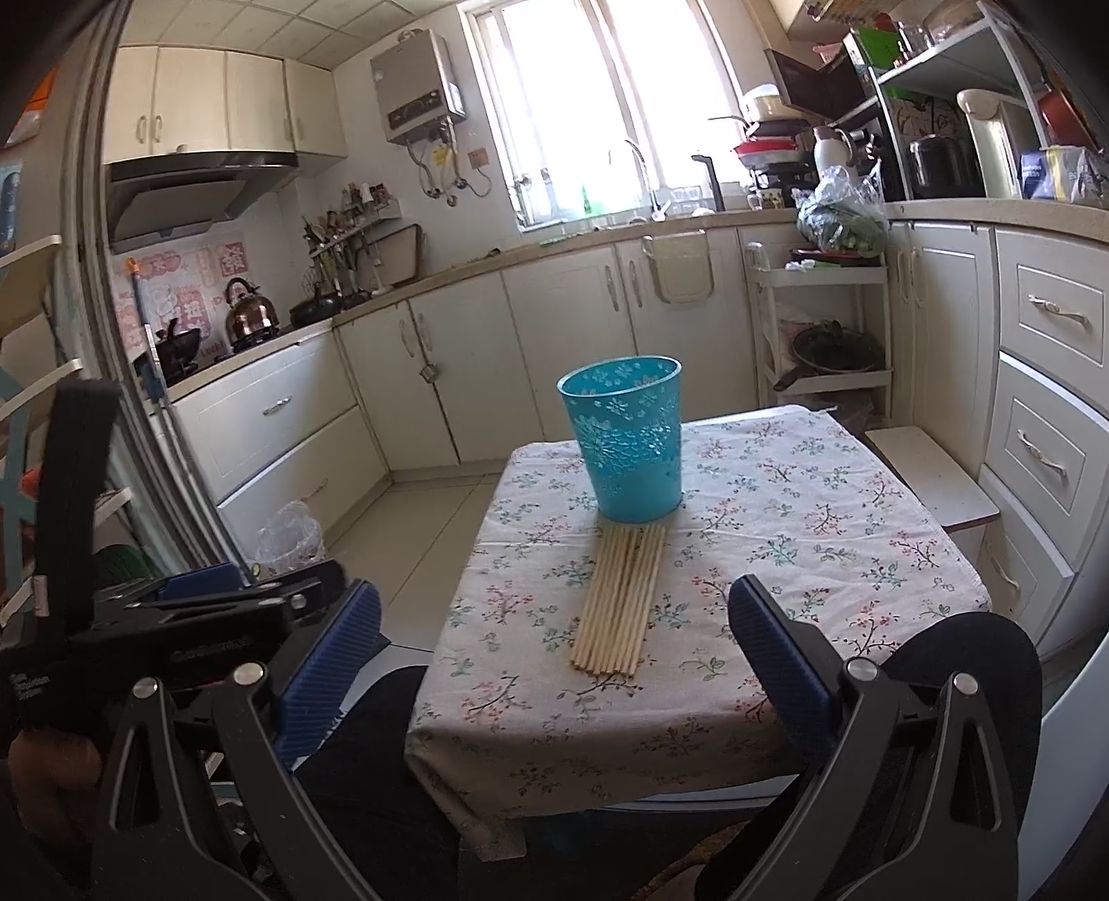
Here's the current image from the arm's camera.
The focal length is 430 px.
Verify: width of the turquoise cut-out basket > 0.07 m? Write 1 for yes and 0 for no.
1

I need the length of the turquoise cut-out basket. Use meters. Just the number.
0.194

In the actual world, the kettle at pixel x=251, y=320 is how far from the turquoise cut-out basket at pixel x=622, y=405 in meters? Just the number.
1.617

